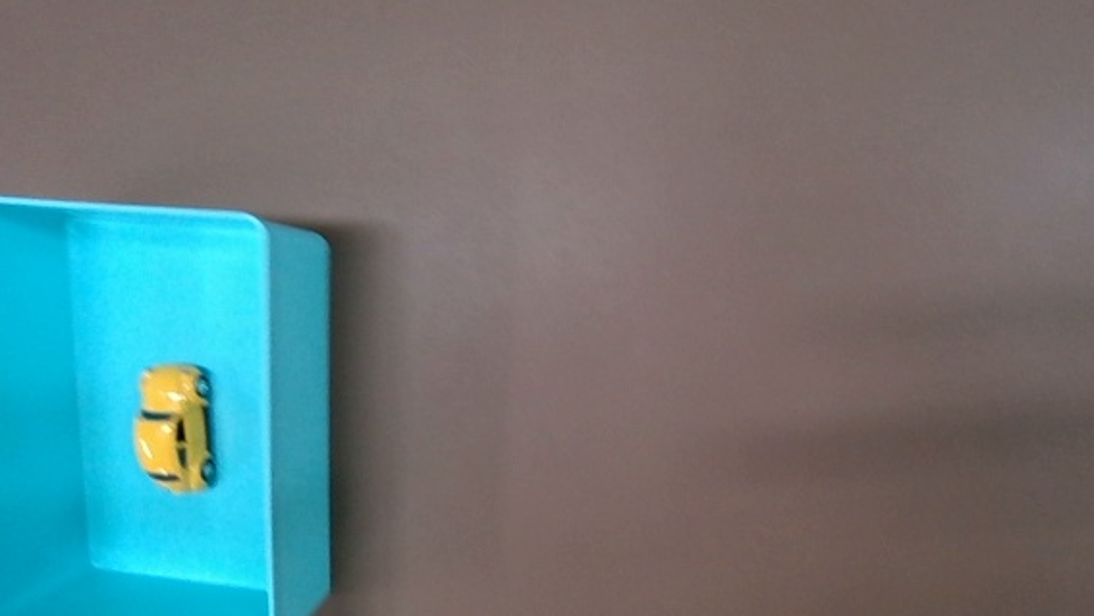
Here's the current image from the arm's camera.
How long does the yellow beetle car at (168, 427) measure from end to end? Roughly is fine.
10 centimeters.
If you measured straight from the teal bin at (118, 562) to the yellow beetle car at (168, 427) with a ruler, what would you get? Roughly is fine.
16 centimeters.
